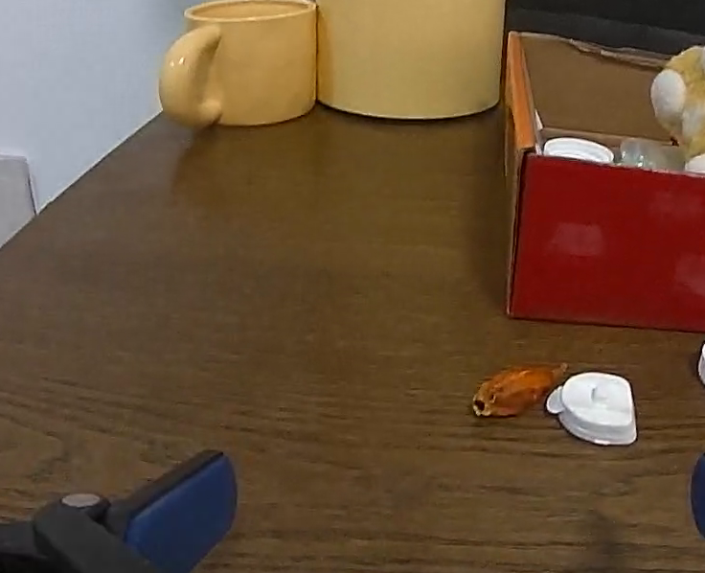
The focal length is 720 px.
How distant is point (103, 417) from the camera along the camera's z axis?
0.778ft

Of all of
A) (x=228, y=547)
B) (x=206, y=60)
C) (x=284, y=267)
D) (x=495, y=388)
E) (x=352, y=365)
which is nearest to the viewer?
(x=228, y=547)

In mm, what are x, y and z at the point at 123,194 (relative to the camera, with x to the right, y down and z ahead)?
(-133, -52, 396)

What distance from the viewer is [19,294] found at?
0.307 m

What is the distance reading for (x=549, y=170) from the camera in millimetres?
242

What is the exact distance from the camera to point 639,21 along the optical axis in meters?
0.554

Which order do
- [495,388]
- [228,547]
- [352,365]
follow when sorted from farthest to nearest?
1. [352,365]
2. [495,388]
3. [228,547]

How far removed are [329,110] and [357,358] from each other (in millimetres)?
297

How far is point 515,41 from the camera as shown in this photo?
404 mm

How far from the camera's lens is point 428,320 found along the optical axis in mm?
285

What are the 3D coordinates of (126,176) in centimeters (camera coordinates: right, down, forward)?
(-14.0, -6.6, 42.1)

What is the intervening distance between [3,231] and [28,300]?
73.9 centimetres

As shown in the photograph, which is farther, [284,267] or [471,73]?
[471,73]

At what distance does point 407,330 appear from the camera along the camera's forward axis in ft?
0.918

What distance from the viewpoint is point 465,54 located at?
0.473 metres

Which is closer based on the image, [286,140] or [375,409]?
[375,409]

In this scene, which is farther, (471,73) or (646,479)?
(471,73)

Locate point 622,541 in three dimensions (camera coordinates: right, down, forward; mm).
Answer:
(75, 74, 185)

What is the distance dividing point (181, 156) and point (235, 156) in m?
0.036

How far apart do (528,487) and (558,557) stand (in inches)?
1.09

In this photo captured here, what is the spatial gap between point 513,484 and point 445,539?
3.0cm

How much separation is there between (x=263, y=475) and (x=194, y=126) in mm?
312

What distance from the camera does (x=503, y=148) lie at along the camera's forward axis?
0.447 m
